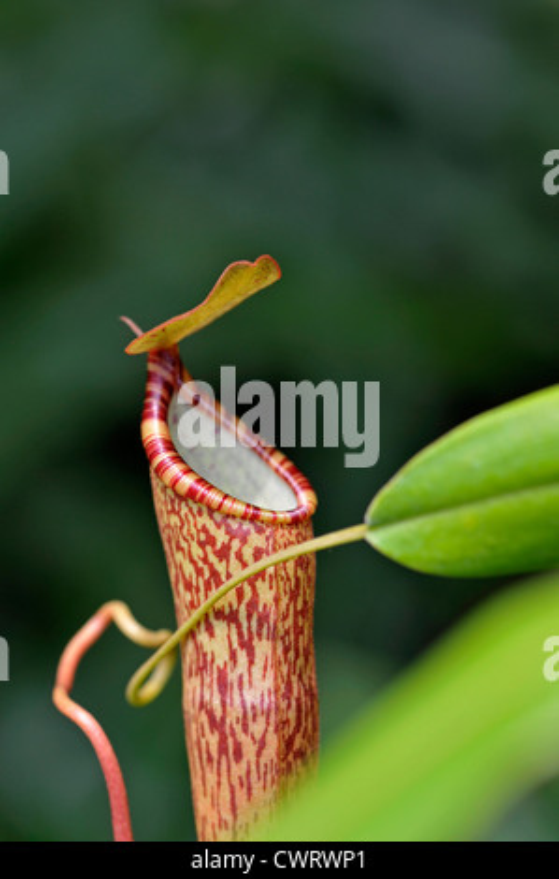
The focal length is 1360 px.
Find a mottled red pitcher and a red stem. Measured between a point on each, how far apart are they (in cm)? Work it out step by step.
Mottled red pitcher: at (247, 621), depth ≈ 34.1 cm
Red stem: at (90, 722), depth ≈ 36.0 cm
Offset in the image plane ≈ 5.1 cm
Depth offset = 36.0 - 34.1 = 1.9 cm
Straight-line distance = sqrt(offset in the image plane^2 + depth offset^2) = sqrt(5.1^2 + 1.9^2) = 5.4 cm
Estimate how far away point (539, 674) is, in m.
0.212
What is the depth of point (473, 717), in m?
0.210
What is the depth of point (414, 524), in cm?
27.3
